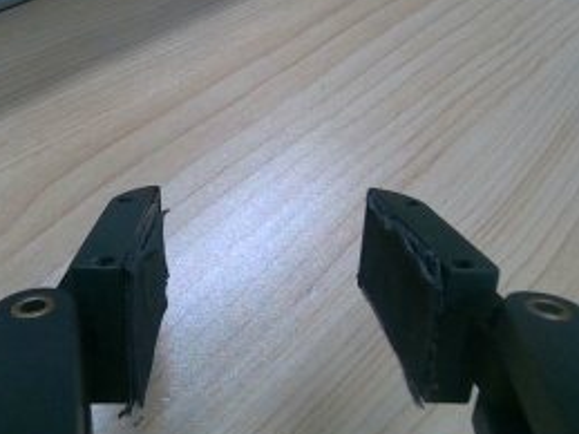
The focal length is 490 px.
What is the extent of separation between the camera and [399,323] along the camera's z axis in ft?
0.31

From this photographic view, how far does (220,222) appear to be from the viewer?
0.14m

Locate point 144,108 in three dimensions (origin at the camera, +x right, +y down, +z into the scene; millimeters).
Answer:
(-50, -37, 161)

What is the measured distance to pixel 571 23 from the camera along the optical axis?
9.74 inches

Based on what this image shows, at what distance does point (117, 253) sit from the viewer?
3.02 inches

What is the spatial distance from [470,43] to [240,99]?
0.11 m

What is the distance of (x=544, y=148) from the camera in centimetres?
19.5

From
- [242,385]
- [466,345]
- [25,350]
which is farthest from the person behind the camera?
[242,385]

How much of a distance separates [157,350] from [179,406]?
0.01 metres

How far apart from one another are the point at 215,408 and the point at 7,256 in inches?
2.72

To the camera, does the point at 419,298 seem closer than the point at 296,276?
Yes

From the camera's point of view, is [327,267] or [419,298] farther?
[327,267]

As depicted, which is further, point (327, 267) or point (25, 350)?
point (327, 267)

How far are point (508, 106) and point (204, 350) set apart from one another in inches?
6.14

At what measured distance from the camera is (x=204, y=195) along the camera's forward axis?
149 mm

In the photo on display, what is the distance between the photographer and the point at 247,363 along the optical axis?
0.12 m

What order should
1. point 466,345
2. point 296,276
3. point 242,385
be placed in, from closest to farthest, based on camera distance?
1. point 466,345
2. point 242,385
3. point 296,276

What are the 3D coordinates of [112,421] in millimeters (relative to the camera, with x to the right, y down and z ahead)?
(-42, 49, 109)

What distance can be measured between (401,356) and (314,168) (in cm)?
8.4

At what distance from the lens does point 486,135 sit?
7.55 inches

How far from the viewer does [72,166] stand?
0.469ft

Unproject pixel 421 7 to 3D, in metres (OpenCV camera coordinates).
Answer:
(0.058, -0.094, 0.229)

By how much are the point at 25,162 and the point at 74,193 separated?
0.02m
